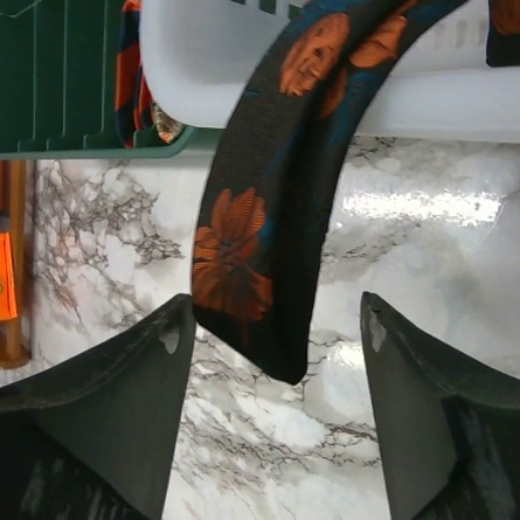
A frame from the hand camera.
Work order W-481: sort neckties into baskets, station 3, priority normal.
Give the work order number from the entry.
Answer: W-481
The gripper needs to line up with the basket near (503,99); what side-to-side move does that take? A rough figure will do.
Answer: 4 centimetres to the right, approximately.
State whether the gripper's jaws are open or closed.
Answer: The gripper's jaws are open, with a gap between them.
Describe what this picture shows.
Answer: A dark necktie with orange flowers hangs over the edge of a white plastic basket above a marble-patterned surface, with a green basket beside it and two dark gripper jaws in the foreground.
